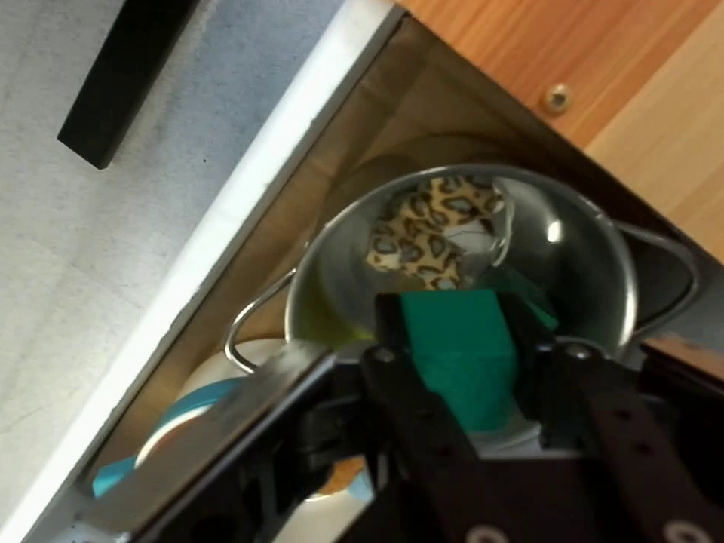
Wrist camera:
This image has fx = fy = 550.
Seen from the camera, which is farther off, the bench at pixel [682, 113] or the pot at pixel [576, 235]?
pot
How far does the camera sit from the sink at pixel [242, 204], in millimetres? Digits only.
190
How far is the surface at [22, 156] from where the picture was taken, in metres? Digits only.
0.790
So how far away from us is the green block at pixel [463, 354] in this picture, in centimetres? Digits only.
13.3
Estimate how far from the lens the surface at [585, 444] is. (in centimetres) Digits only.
9.6
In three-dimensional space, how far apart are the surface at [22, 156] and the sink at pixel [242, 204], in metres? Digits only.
0.758
